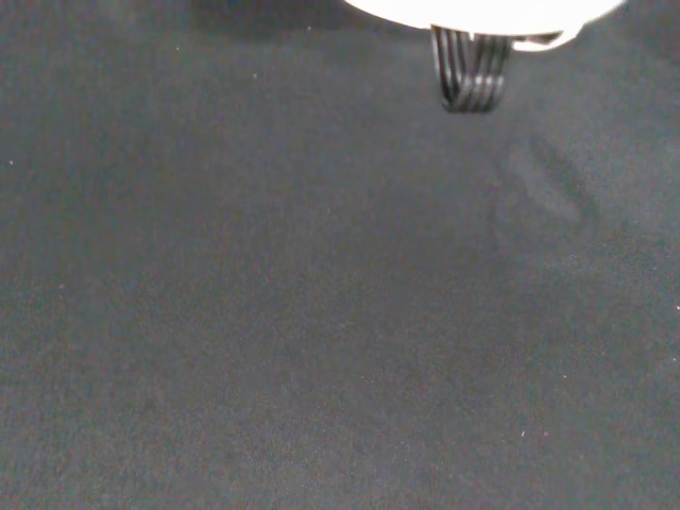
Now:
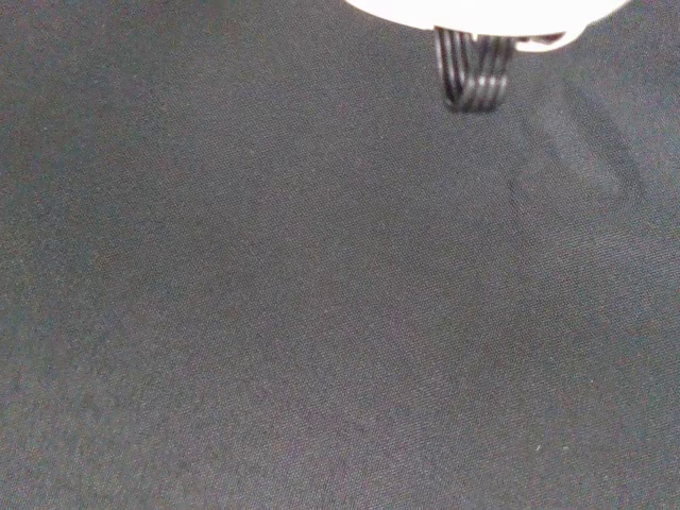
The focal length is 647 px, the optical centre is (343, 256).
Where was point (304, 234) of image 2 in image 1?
[322, 263]
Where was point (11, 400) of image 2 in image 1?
[88, 406]
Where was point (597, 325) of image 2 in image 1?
[567, 330]
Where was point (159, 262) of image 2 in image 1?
[206, 290]
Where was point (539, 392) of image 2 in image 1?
[521, 387]
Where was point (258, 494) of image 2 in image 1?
[292, 478]
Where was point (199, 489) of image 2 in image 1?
[242, 475]
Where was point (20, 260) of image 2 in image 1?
[94, 292]
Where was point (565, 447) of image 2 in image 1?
[545, 433]
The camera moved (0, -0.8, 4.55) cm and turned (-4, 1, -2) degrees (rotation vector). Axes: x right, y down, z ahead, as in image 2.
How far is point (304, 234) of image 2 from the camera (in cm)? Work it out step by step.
Match in image 1: (322, 263)
Lens distortion: small
Corrected for the turn = (322, 263) rotated by (4, -1, 2) degrees = (311, 217)
Shift in y = 217 - 234 = -17 px
Pixels from centre = 217 - 256 = -39 px
Depth = (focal length * move down - pixels from centre * move ahead) / shift = (647 * (-0.8) - (-39) * 4.55) / (-17) = (-517.6 - (-177.45)) / (-17) = -340.15 / (-17) = 20.0 cm
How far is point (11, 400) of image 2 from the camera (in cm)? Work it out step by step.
Match in image 1: (88, 406)
Lens distortion: small
Corrected for the turn = (88, 406) rotated by (4, -1, 2) degrees = (74, 351)
Shift in x = 74 - 11 = 63 px
Pixels from centre = 74 - 343 = -269 px
Depth = (focal length * move right - pixels from centre * move ahead) / shift = (647 * 0 - (-269) * 4.55) / 63 = (0 - (-1223.95)) / 63 = 1223.95 / 63 = 19.4 cm
